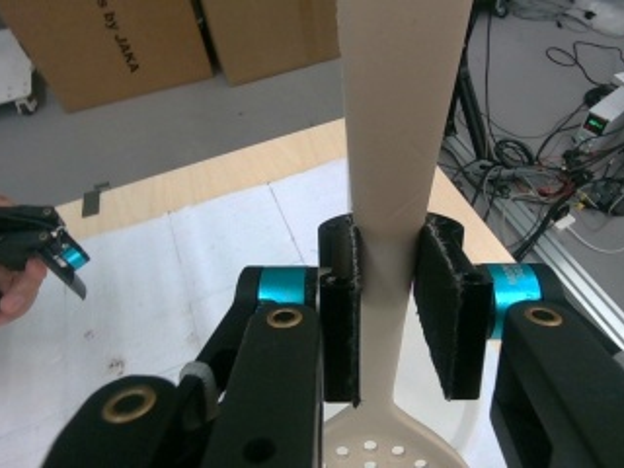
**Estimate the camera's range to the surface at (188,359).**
413 mm

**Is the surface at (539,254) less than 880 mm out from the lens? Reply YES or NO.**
NO

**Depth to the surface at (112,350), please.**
429 mm

